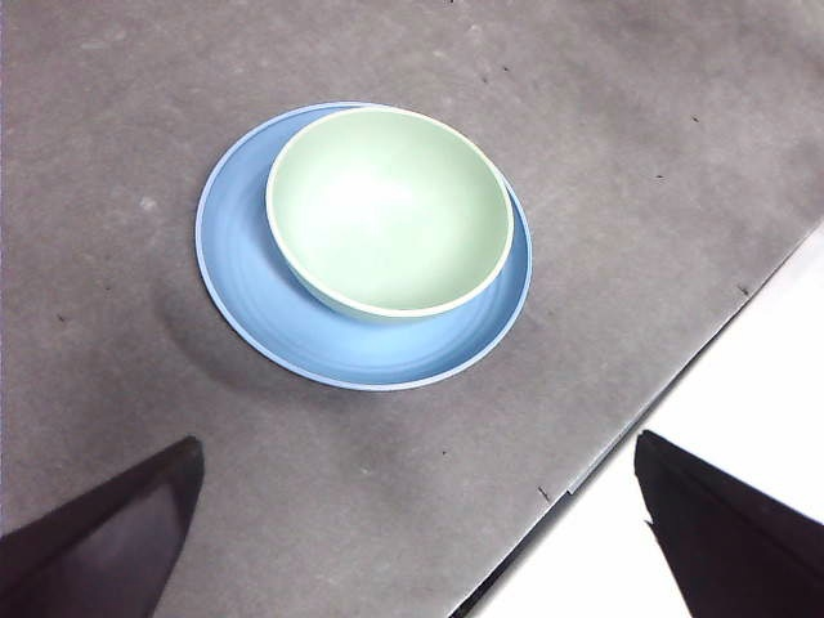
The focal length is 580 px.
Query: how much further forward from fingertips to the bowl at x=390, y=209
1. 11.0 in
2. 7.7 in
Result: 1
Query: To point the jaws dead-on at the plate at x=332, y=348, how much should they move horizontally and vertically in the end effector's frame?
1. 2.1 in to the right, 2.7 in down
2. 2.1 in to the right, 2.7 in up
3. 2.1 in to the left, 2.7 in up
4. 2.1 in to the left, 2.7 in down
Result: 4
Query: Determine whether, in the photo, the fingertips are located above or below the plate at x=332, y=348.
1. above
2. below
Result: 2
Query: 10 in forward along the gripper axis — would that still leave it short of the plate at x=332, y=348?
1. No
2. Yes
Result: 1
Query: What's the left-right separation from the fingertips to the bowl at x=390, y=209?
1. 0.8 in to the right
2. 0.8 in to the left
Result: 2
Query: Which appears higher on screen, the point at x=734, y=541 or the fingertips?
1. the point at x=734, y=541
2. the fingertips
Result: 2
